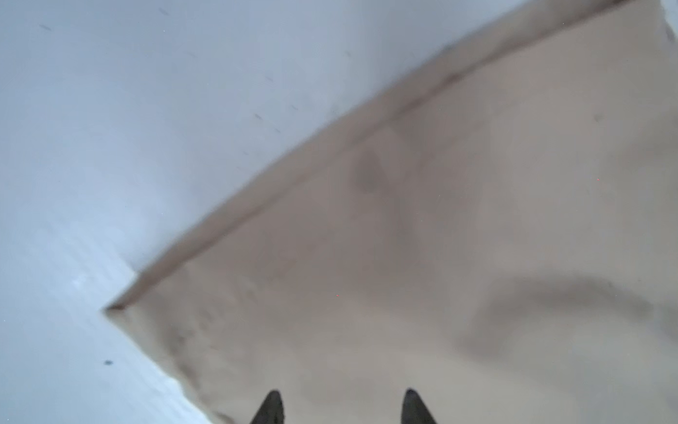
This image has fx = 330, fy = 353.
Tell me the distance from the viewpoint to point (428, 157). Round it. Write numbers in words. sixteen centimetres
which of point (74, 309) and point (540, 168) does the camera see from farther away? point (540, 168)
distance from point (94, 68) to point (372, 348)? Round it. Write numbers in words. sixteen centimetres
